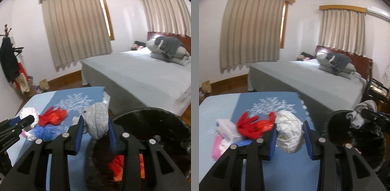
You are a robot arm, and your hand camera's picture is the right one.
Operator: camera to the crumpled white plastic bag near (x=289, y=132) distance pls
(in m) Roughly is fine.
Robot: 0.10 meters.
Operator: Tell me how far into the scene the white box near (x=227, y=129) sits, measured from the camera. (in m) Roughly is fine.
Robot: 0.18 meters.
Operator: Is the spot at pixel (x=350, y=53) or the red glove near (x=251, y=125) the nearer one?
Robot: The red glove near (x=251, y=125).
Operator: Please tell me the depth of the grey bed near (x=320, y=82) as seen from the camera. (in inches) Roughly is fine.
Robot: 35 inches.
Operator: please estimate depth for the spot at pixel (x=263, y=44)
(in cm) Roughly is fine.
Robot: 182 centimeters.
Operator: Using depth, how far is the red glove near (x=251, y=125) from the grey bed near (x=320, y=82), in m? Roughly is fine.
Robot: 0.79 meters.
